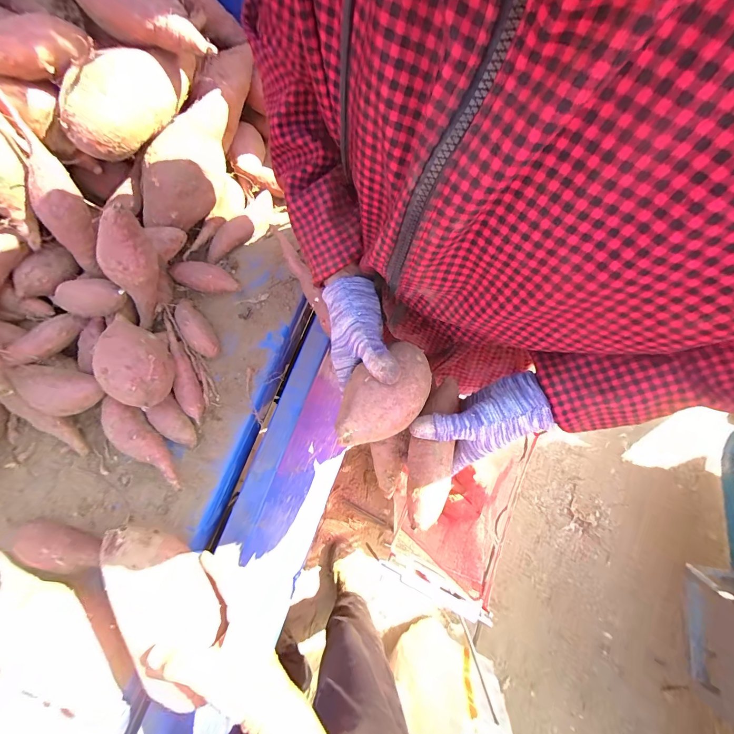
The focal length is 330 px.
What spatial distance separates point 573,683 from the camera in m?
1.163

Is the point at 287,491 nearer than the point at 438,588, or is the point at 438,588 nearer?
the point at 287,491

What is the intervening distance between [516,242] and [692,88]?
0.084 m

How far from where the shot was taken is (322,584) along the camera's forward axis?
3.963 feet

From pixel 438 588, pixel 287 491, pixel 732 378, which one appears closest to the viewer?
pixel 732 378

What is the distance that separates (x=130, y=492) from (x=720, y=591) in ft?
4.572

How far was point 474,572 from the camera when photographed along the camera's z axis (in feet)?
2.278

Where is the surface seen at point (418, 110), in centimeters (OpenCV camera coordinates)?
(2.8, -13.8, 17.6)

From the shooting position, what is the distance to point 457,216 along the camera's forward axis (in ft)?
0.592

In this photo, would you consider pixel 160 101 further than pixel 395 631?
No

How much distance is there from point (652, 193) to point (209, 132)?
1.623 ft

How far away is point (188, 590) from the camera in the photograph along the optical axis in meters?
0.329

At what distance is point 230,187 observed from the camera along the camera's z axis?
499 mm

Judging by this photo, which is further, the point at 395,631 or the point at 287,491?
the point at 395,631

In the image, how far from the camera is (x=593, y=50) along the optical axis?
11.3cm

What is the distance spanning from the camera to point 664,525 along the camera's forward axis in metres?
1.257

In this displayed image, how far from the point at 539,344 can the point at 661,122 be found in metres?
0.149

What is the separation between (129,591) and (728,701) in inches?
55.25

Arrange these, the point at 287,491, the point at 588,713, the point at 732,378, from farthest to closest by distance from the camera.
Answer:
the point at 588,713 → the point at 287,491 → the point at 732,378

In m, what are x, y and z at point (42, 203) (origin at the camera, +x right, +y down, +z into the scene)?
(-0.357, -0.180, 0.358)

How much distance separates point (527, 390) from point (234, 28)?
2.081 feet

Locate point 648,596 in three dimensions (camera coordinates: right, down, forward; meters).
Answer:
(1.017, 0.829, 1.174)

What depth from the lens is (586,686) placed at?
1.161m
